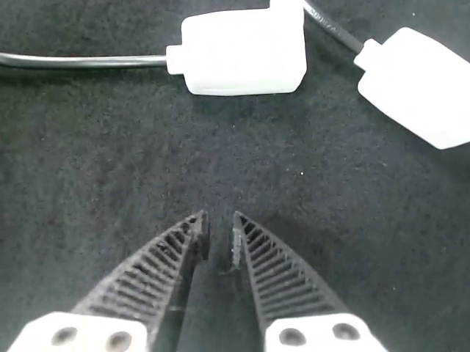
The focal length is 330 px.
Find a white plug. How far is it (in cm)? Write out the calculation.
Pixel: (244, 51)
Edges: (167, 52), (304, 45)
Size in pixels = sqrt((304 - 167)^2 + (52 - 45)^2) = 137 px
True size ≈ 5.7 cm
Depth = focal length * true size / size in pixels = 330 * 5.7 / 137 = 13.7 cm
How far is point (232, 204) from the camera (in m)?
0.143
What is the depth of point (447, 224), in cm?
14.4
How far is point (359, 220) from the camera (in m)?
0.144
